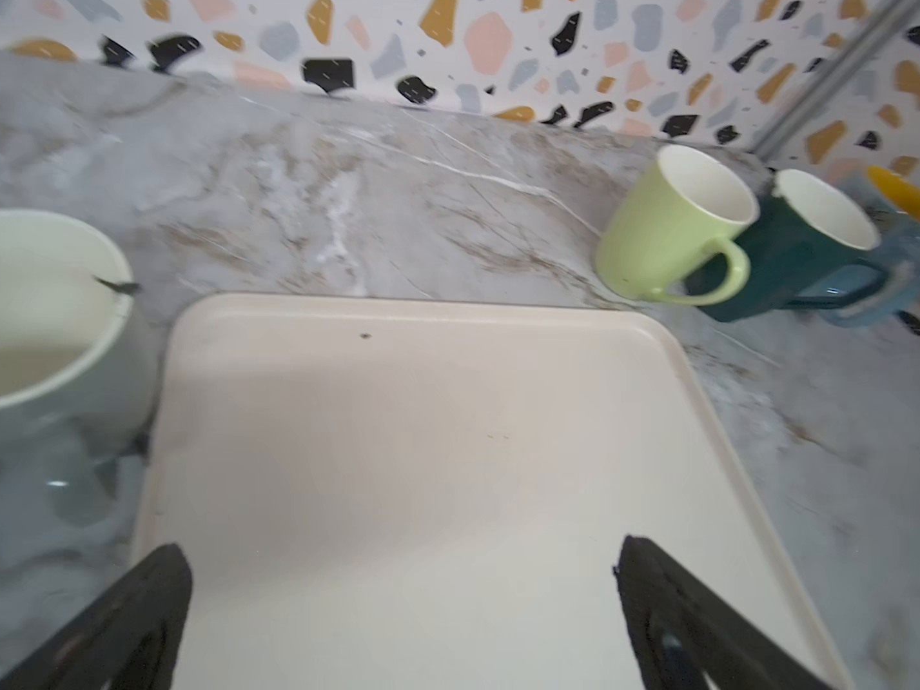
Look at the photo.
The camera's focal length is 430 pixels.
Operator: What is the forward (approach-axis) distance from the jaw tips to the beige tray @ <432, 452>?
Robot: 5.5 in
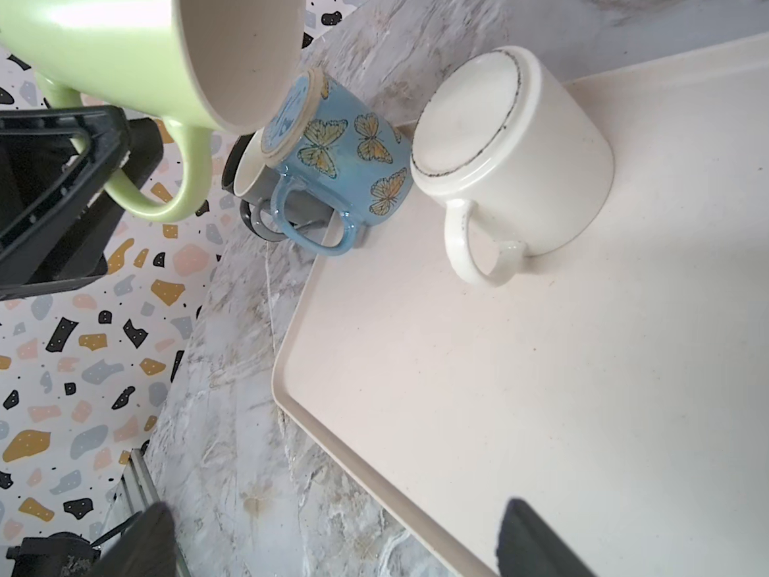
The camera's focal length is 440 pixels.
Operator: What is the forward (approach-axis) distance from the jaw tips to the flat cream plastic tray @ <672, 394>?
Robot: 3.3 in
